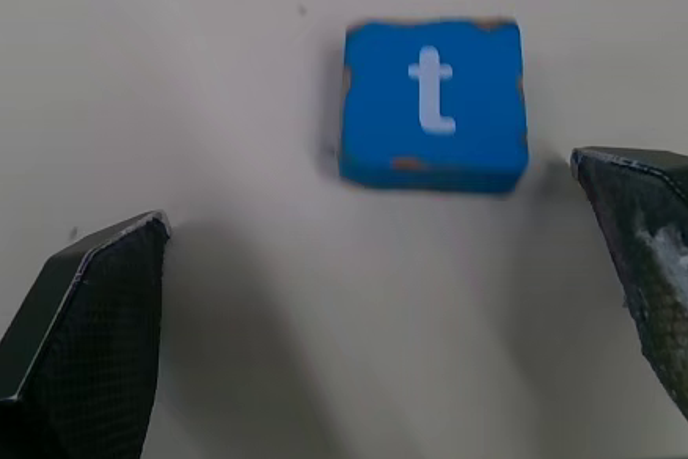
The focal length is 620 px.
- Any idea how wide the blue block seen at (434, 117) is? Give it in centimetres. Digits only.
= 2.9
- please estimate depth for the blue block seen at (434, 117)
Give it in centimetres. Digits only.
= 10.0
